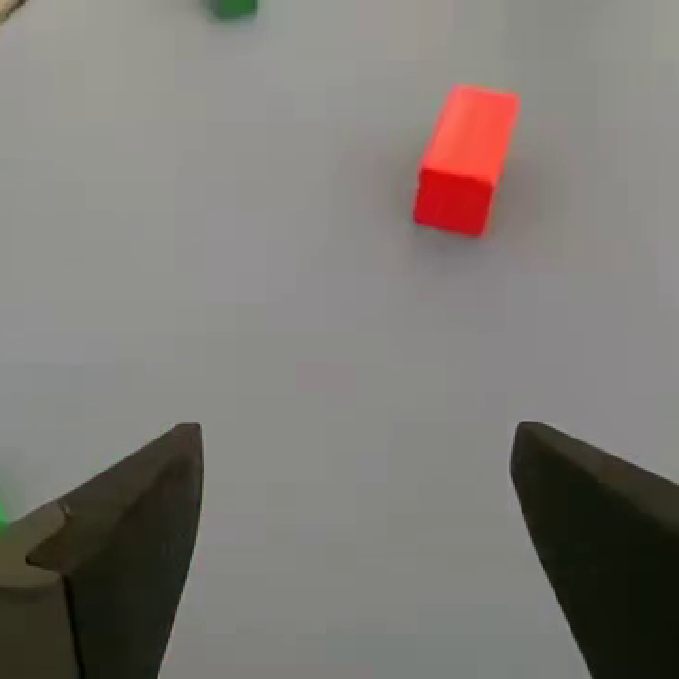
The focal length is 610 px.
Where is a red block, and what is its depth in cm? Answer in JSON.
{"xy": [474, 131], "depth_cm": 24.4}
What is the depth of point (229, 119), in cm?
30.4
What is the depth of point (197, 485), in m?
0.099
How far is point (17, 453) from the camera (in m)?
0.198
